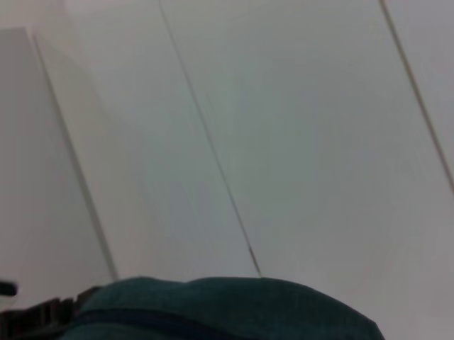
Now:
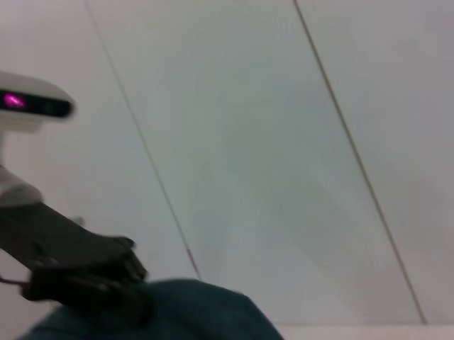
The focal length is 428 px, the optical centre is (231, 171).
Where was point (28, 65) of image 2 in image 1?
[101, 53]
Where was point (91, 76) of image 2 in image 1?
[161, 67]
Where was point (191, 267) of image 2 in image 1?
[251, 266]
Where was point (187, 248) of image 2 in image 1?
[248, 247]
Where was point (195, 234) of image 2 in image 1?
[257, 234]
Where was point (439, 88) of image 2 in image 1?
out of view
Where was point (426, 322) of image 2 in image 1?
out of view
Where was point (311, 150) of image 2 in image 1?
[392, 157]
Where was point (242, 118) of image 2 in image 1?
[315, 118]
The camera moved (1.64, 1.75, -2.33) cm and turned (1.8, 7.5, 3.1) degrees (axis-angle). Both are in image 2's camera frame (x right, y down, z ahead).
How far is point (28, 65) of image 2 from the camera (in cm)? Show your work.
Same point in image 1: (101, 53)
Lens distortion: small
Corrected for the turn = (101, 53) rotated by (-1.8, -7.5, -3.1) degrees = (32, 71)
Shift in y = 71 − 65 = 6 px, too small to triangulate
Estimated depth ≈ 88.1 cm
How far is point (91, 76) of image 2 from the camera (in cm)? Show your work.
Same point in image 1: (161, 67)
Lens distortion: small
Corrected for the turn = (161, 67) rotated by (-1.8, -7.5, -3.1) degrees = (97, 84)
Shift in y = 84 − 76 = 8 px, too small to triangulate
Estimated depth ≈ 75.8 cm
